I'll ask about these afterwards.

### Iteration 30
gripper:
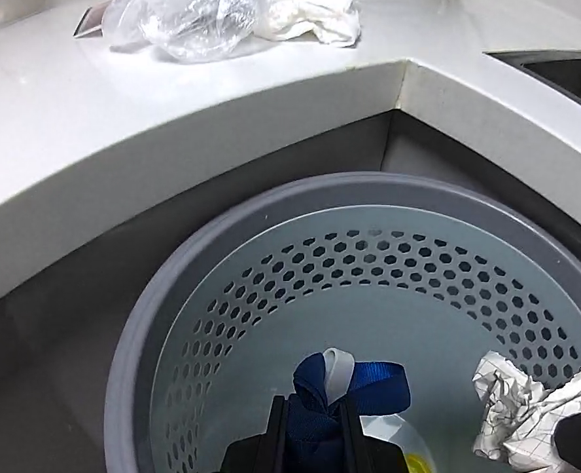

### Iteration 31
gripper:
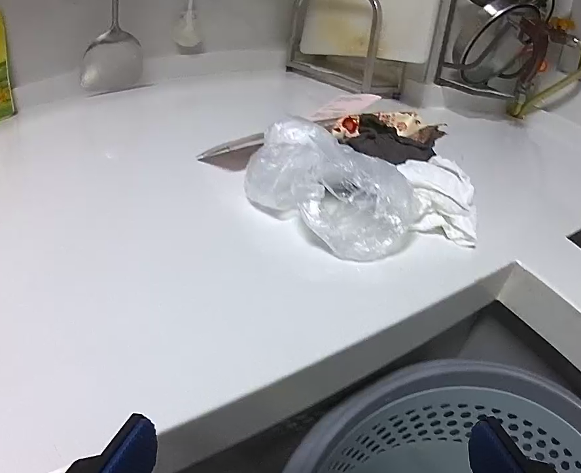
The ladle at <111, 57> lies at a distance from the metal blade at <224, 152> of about 329 mm.
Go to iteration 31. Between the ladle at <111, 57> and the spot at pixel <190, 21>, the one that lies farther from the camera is the spot at pixel <190, 21>.
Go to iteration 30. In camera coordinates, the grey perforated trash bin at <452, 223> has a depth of 239 mm.
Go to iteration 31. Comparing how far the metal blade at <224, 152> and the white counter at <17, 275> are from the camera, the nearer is the white counter.
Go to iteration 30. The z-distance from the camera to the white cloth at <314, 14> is 223 mm.
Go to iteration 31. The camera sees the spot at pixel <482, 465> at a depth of 88 mm.
